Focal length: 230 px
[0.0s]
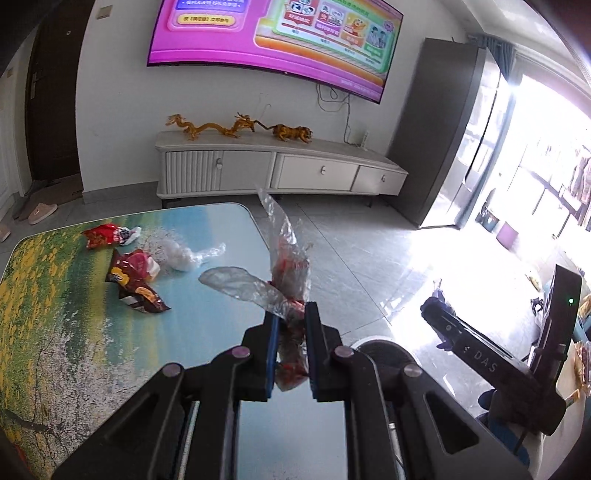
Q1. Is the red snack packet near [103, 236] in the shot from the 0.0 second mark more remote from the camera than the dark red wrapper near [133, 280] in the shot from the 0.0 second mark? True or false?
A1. True.

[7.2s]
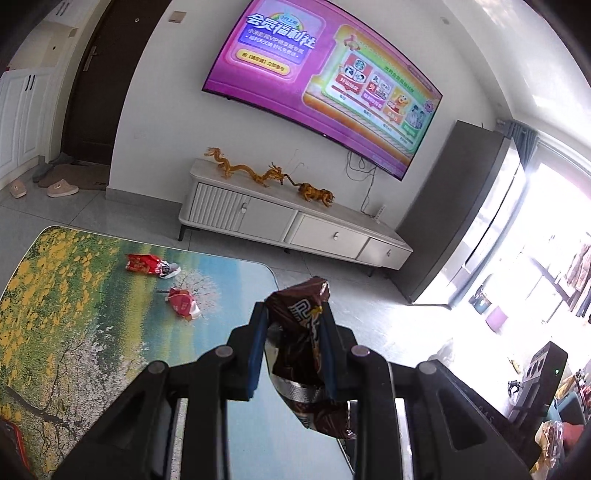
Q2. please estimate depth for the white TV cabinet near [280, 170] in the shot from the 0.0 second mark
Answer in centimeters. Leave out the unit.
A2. 123.8

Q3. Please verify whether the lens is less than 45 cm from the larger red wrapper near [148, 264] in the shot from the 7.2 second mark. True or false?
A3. True.

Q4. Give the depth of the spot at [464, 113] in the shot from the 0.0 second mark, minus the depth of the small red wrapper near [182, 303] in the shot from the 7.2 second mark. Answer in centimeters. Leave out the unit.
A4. 76.0

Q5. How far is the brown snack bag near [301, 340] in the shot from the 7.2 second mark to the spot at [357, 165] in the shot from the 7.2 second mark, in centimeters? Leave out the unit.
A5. 165.0

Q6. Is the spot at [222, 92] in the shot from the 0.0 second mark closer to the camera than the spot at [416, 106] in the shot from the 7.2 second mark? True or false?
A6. True.

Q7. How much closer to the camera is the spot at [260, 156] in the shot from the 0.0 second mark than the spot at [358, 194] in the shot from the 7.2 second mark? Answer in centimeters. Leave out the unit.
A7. 57.5

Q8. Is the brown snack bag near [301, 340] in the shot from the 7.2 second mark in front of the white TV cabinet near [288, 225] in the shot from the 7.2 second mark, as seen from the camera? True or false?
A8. True.

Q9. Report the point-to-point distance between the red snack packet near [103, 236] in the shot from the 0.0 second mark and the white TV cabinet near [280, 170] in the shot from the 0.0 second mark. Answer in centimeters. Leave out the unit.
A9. 108.1

